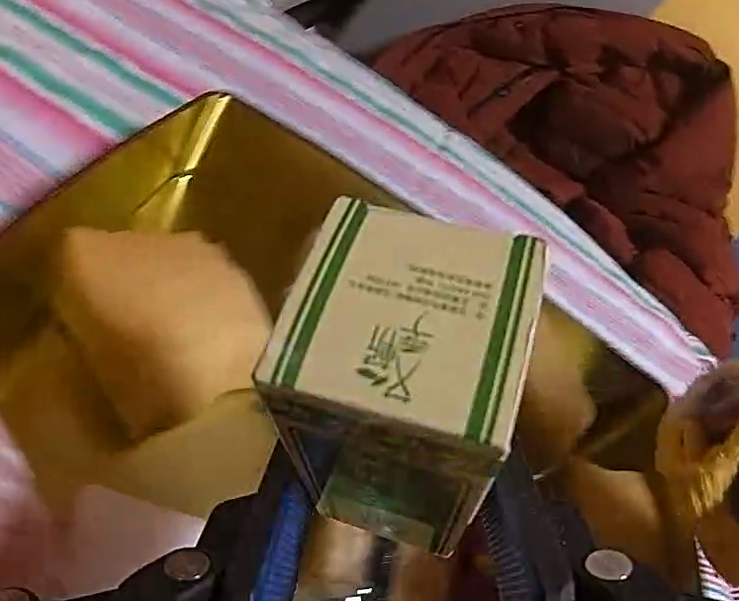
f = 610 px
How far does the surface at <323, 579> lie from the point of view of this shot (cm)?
17.0 centimeters
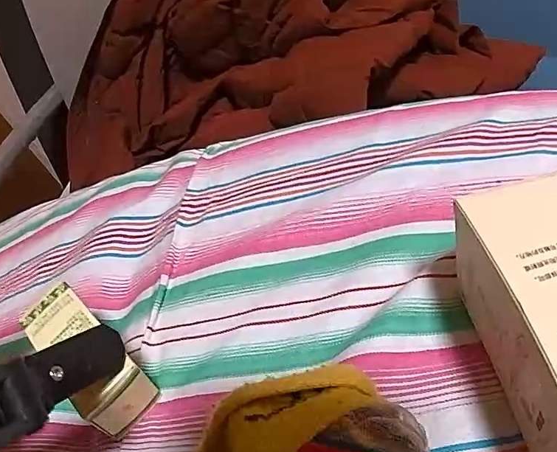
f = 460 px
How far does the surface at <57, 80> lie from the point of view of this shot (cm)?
87.4 centimeters
